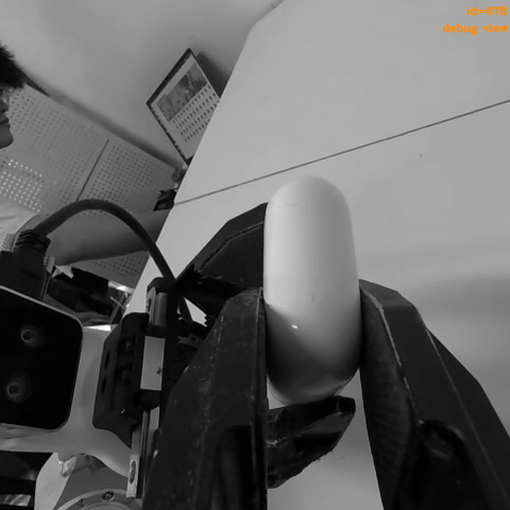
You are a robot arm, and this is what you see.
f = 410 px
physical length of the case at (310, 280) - 4.7 centimeters.
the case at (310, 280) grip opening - 1.9 centimeters.
